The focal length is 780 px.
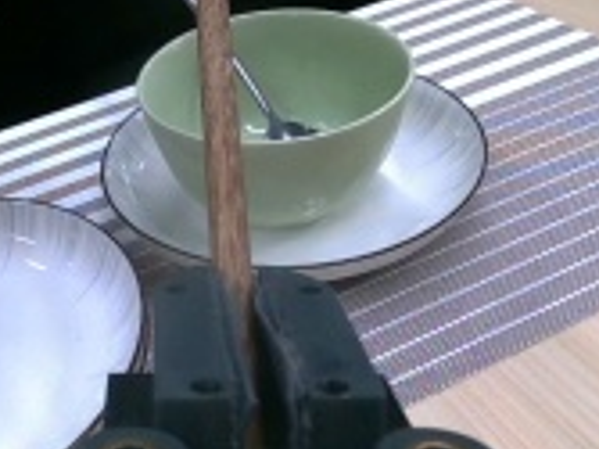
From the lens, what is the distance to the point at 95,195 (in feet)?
1.359

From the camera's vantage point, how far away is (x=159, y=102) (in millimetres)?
365

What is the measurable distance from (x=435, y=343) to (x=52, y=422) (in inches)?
6.10

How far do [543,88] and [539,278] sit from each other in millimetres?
165

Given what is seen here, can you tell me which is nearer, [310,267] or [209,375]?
[209,375]

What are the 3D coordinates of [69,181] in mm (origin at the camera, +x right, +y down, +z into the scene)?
(-129, -24, 426)

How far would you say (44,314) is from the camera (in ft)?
1.054

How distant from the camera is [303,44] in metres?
0.405

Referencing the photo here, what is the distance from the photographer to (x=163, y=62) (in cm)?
37.7

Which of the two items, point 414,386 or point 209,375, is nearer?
point 209,375

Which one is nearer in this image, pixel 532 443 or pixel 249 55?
pixel 532 443

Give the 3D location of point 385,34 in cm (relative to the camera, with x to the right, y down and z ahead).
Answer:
(3.7, -8.7, 37.8)

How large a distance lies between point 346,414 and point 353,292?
10.72 inches

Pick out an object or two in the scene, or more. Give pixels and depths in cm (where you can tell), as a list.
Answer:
- white saucer (410, 206): 39.1 cm
- brown chopstick (220, 123)
- green bowl (285, 98): 41.2 cm

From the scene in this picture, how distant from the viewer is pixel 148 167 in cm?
38.9

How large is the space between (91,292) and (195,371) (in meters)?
0.248

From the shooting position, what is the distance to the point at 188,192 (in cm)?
36.2

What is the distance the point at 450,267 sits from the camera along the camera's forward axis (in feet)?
1.178
